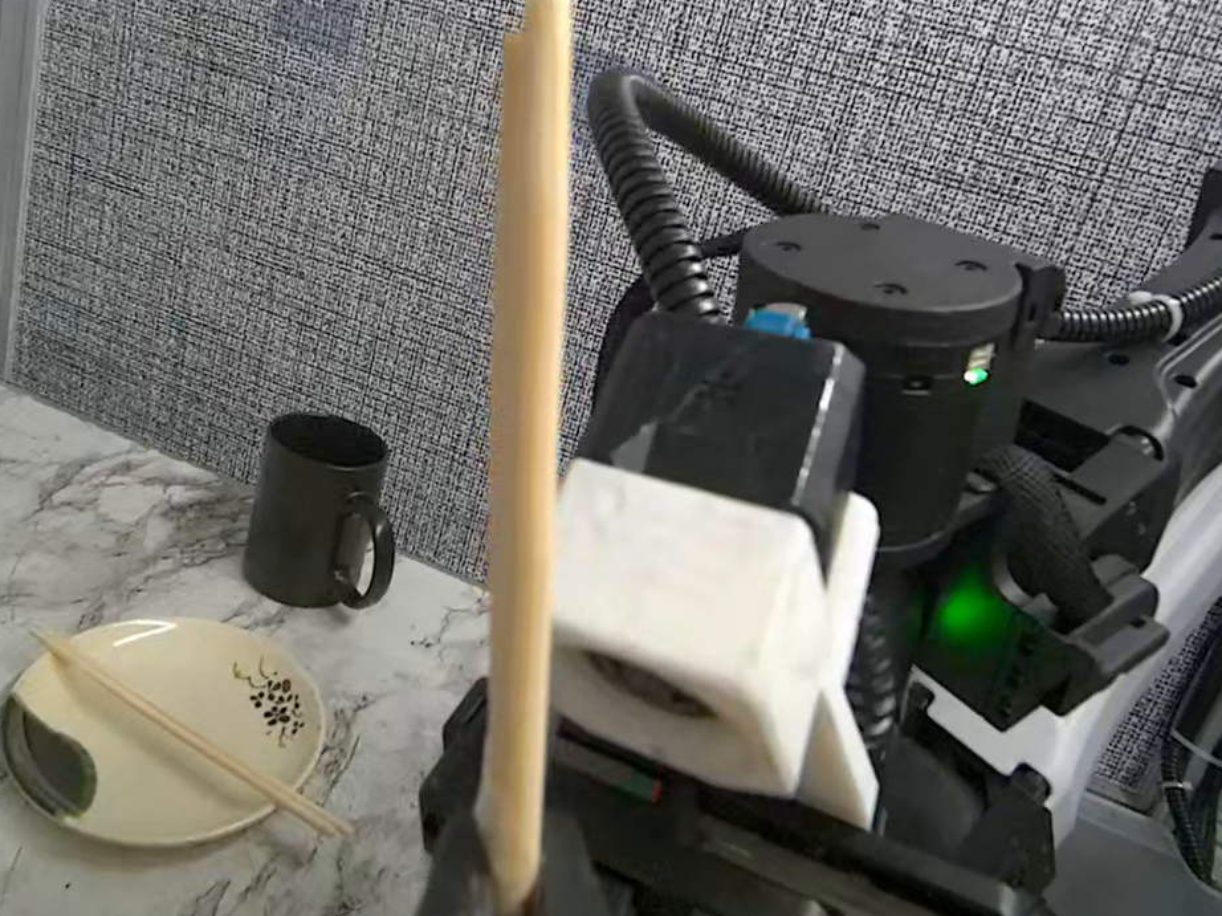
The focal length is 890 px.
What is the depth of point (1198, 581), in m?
0.33
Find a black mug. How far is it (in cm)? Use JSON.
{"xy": [316, 515], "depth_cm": 54.9}
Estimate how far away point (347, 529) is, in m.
0.56
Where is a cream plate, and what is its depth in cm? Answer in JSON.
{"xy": [104, 768], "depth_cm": 39.8}
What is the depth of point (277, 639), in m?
0.52
